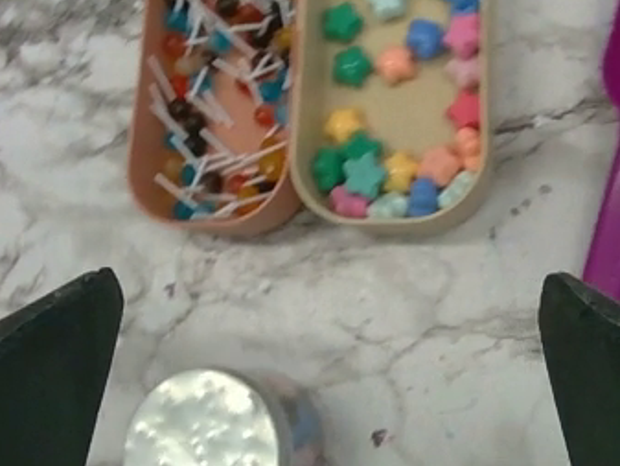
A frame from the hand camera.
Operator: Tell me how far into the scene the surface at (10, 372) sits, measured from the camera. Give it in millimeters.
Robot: 108 millimeters.
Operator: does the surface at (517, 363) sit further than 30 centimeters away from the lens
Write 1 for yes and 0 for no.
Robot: 1
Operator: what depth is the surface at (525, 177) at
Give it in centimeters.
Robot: 37.4 centimeters.
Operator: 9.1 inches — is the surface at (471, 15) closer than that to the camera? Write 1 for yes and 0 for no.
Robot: 0
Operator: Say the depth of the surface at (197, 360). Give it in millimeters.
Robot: 427 millimeters.
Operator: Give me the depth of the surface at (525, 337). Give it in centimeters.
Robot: 36.1 centimeters.
